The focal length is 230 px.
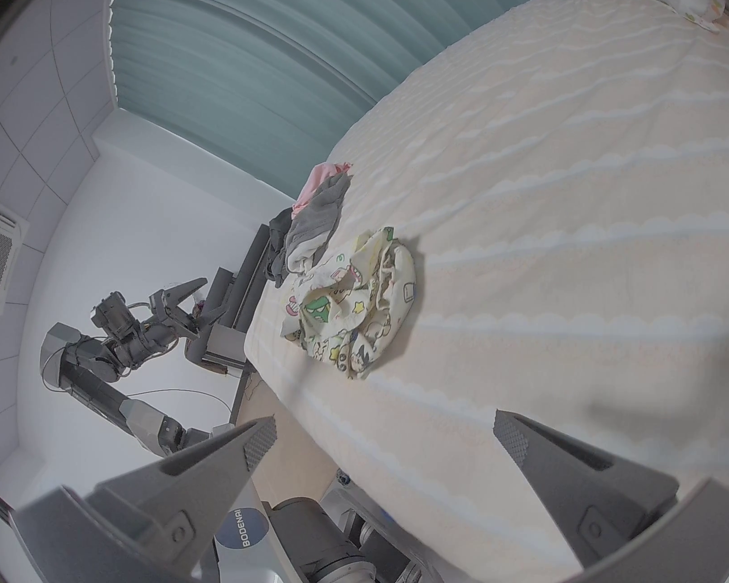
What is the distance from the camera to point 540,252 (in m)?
0.17

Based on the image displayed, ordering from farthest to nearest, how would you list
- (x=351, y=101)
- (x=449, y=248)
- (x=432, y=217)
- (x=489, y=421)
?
(x=351, y=101) → (x=432, y=217) → (x=449, y=248) → (x=489, y=421)

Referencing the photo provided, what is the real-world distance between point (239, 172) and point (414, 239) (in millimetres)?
2817

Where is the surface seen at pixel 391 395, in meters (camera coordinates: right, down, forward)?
(0.029, 0.113, 0.236)

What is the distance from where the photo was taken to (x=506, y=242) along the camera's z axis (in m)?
0.20

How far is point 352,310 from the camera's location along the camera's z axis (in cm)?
32.5

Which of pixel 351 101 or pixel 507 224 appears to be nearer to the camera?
pixel 507 224

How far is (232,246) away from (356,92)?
2010 millimetres

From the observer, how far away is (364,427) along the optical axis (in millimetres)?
247

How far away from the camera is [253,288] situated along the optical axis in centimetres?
239.0

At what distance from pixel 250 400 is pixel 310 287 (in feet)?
8.16

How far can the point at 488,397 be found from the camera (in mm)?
157

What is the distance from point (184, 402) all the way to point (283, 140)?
2.93 metres

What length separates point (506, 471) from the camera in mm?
119

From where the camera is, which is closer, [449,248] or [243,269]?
[449,248]

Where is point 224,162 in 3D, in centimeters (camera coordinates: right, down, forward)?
(-158.7, -145.6, 222.9)

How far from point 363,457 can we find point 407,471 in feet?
0.22

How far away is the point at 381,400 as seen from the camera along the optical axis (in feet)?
0.80

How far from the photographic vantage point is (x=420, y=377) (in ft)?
0.71

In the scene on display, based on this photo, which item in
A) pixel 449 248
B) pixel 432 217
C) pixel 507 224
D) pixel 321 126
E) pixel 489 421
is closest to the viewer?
pixel 489 421

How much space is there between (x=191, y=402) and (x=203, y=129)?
2910 millimetres

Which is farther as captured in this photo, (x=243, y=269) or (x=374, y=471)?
(x=243, y=269)

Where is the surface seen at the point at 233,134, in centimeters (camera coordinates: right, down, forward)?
(-126.5, -150.5, 183.9)
